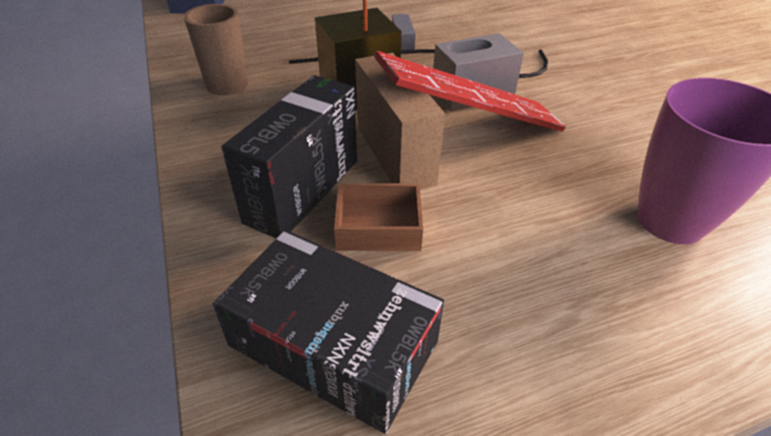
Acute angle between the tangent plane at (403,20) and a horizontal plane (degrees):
0 degrees
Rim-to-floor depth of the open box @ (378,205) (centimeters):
2.1 cm
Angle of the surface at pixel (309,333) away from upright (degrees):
90 degrees
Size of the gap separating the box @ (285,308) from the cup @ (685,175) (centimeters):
19.3 cm
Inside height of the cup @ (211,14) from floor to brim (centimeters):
7.5 cm
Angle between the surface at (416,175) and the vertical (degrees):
0 degrees
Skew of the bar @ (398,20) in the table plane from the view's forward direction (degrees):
7 degrees
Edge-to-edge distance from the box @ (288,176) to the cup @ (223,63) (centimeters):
14.1 cm
